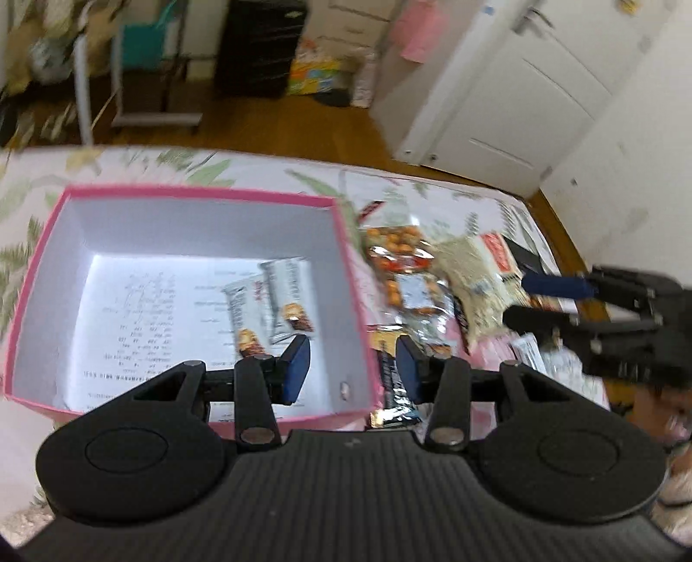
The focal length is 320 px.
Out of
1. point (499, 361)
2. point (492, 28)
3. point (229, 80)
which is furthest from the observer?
point (229, 80)

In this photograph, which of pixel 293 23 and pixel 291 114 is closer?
pixel 293 23

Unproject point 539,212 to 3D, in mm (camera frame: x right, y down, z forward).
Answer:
(1180, -340, 1749)

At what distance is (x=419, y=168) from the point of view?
4.898 feet

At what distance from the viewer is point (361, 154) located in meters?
1.39

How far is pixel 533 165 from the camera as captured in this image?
157.4 cm

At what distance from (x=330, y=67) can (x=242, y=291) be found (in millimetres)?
1595

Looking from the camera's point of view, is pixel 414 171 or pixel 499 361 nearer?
pixel 499 361

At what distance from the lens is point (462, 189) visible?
2.163ft

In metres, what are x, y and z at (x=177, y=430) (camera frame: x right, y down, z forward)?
(-0.037, 0.035, 0.056)

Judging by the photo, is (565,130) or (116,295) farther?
(565,130)

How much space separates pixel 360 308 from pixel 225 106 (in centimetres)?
137.9

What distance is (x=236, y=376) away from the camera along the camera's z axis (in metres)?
0.09

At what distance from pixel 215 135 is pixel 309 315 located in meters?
1.09

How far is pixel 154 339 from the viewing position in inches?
10.87

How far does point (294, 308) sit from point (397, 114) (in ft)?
4.50

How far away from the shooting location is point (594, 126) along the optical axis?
1298mm

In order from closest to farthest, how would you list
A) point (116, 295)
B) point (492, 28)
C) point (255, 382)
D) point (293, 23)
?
point (255, 382) < point (116, 295) < point (492, 28) < point (293, 23)

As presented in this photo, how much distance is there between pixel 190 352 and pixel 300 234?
170 millimetres

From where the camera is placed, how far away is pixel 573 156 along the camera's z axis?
147.1cm

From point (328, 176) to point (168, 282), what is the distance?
0.31m

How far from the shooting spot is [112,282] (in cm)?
28.8

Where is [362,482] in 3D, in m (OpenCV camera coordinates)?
(0.002, 0.038, 0.048)
